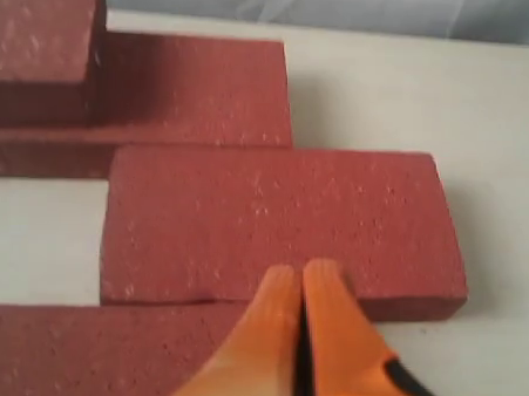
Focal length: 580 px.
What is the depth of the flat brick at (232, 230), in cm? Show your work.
Physical size ≈ 23.2 cm
Endpoints: (105, 226), (457, 238)
Size in pixels = √((457 − 105)² + (238 − 226)²) = 352 px
Distance = focal length × physical size ÷ size in pixels = 580 × 23.2 ÷ 352 = 38.2 cm
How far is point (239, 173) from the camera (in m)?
0.400
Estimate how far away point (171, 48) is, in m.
0.459
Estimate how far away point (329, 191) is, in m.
0.404
